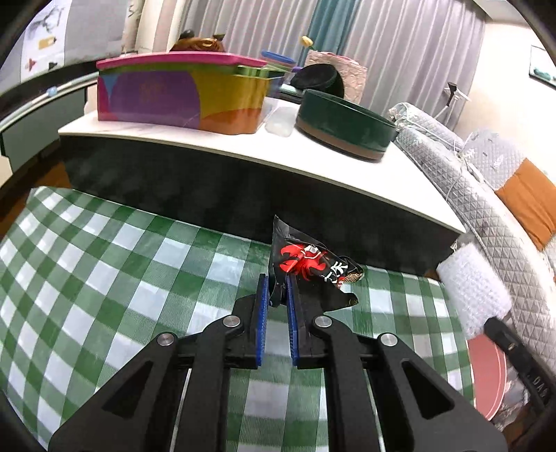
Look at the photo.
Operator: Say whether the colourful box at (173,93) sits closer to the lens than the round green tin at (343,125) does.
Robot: yes
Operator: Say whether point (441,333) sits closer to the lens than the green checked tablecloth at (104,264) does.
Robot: no
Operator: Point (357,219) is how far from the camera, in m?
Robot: The depth is 0.208 meters.
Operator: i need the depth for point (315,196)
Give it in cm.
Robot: It's 19.6 centimeters away.
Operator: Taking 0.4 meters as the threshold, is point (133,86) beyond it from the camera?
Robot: no
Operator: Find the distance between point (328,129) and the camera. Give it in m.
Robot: Approximately 0.234 meters.
